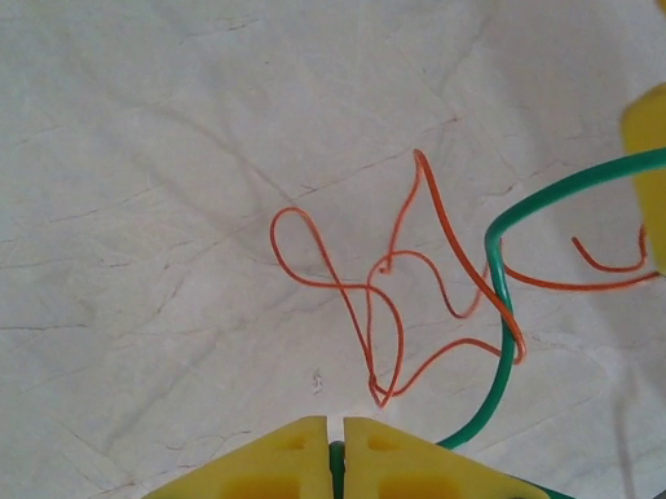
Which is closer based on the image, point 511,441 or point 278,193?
point 278,193

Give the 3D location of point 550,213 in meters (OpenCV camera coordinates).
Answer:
(0.134, -0.022, 0.312)

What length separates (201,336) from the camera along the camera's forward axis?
21.7 cm

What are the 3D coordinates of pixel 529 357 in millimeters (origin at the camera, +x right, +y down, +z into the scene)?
(118, 65, 303)

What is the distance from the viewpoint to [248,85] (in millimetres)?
228

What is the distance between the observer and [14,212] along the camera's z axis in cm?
18.8

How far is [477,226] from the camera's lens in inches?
11.27

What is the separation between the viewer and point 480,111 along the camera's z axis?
289mm

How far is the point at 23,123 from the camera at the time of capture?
189mm

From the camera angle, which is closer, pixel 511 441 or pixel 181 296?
pixel 181 296

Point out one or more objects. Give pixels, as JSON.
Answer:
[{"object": "green cable", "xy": [506, 358]}, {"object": "loose orange cable", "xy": [378, 294]}]

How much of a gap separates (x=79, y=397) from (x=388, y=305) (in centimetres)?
14.5

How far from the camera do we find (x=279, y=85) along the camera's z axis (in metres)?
0.235

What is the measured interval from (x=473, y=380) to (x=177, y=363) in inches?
6.40

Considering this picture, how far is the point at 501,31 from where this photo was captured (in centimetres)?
29.7

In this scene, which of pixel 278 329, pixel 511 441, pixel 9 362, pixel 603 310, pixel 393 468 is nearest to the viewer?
pixel 393 468

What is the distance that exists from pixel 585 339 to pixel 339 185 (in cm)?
19.9
